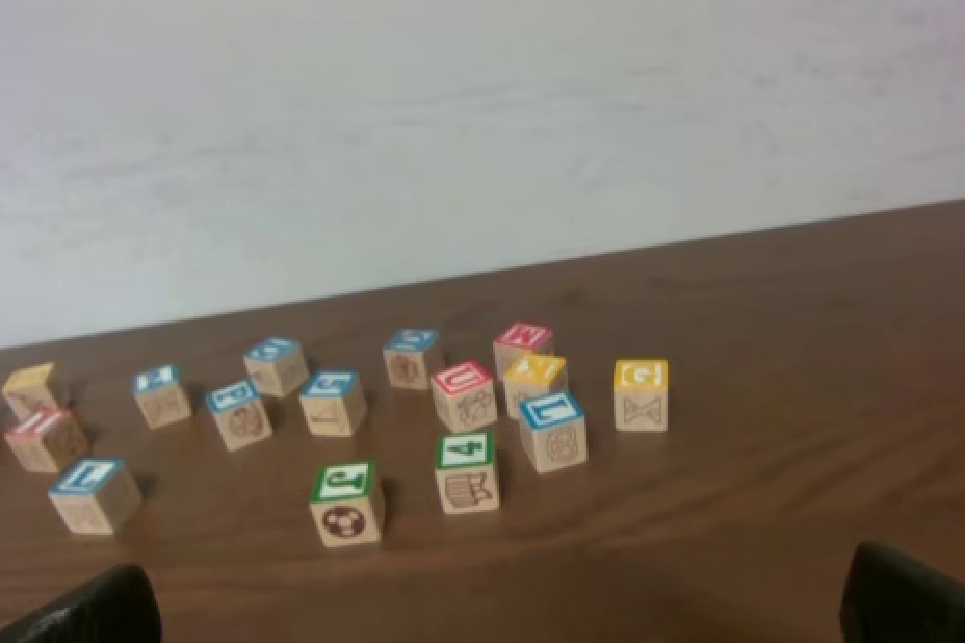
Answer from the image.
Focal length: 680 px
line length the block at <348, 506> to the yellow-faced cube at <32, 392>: 30.6 cm
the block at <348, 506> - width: 3.5 cm
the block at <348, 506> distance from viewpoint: 33.2 cm
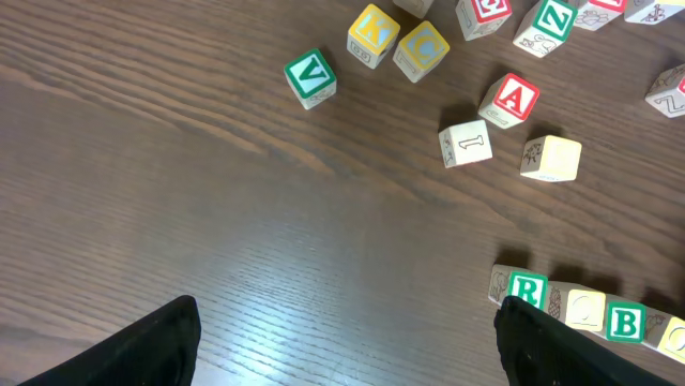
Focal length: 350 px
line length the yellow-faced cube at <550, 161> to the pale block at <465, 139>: 6.9 cm
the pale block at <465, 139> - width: 3.6 cm
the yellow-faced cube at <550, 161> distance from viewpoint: 26.7 cm
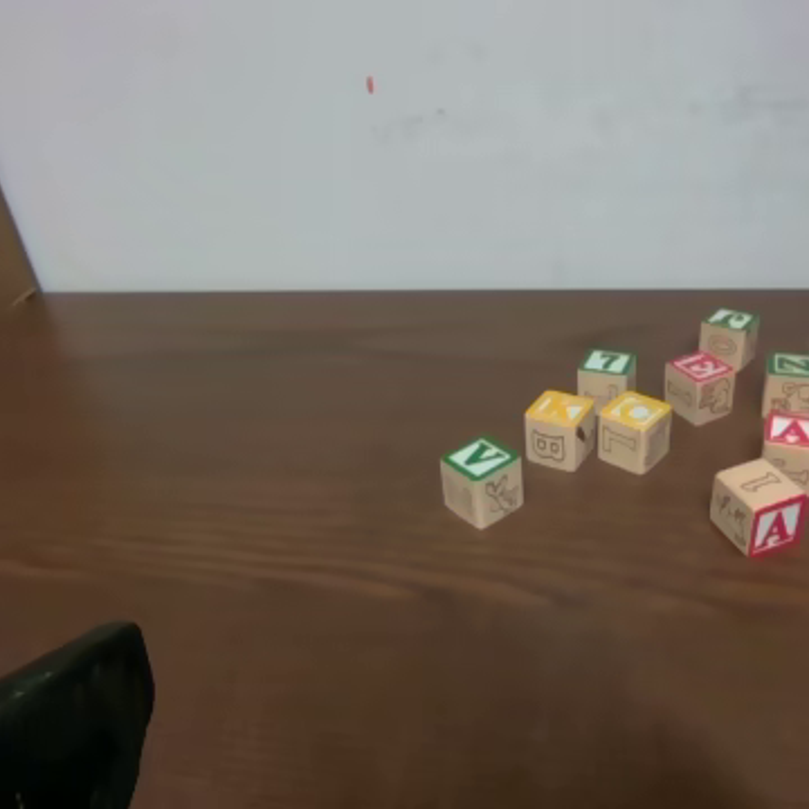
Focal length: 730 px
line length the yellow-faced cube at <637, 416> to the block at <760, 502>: 8.5 cm
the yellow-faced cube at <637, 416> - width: 3.6 cm
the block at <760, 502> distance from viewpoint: 32.3 cm
